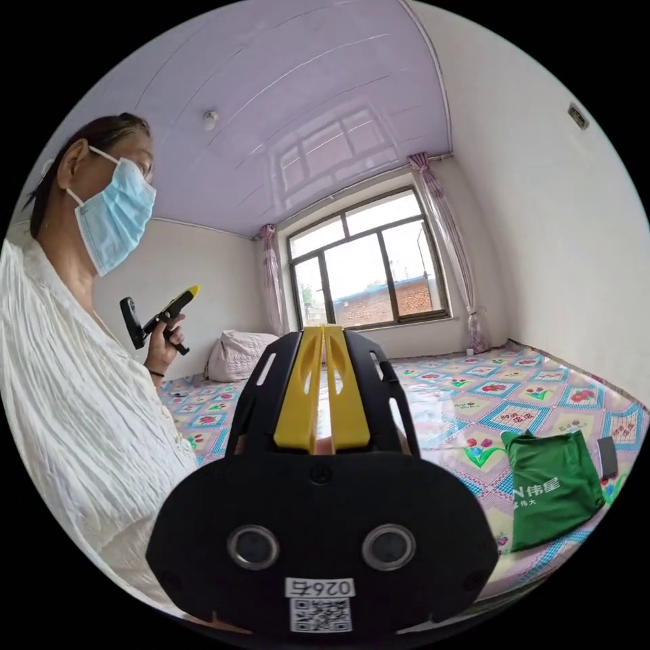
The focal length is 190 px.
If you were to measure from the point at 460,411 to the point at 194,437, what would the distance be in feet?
5.04

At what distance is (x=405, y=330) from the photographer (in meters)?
2.39

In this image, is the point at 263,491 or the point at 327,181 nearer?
the point at 263,491

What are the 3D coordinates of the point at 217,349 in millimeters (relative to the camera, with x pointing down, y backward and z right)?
(289, -2561, -1634)

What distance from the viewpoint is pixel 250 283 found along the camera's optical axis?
3507 mm

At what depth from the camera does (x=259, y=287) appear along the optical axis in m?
3.67

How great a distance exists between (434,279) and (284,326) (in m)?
2.59

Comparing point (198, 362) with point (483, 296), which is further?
point (198, 362)

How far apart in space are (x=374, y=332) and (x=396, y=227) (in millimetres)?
1618

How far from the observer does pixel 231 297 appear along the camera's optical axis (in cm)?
315.8

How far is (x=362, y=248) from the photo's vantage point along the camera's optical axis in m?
2.83

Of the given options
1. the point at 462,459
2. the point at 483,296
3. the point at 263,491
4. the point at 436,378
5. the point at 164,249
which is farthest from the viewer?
the point at 164,249

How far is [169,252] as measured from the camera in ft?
7.38

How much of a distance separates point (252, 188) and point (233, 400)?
2.75 metres

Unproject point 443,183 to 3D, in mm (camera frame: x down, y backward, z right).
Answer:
(-1935, -1799, 1562)

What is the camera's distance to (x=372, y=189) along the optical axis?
2440mm

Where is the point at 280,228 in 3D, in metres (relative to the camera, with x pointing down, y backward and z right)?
(-1.932, -3.302, -0.882)

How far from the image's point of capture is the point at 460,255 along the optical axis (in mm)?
1776

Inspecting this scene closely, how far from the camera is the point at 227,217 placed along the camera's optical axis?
2688mm

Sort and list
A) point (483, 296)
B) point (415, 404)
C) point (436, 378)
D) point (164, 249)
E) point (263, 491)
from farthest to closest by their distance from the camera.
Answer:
point (164, 249)
point (483, 296)
point (436, 378)
point (415, 404)
point (263, 491)

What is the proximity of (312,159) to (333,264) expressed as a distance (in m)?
1.67

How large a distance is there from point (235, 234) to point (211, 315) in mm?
1727

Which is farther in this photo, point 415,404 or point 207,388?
point 207,388
